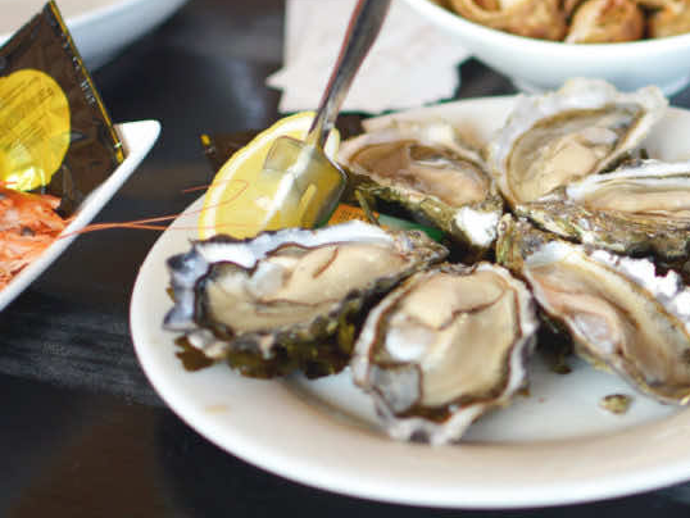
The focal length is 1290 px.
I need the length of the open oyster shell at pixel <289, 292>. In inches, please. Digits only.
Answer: 3.7
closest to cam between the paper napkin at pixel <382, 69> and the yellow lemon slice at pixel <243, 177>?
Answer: yellow lemon slice
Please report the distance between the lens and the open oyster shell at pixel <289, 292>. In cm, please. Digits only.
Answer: 42.3
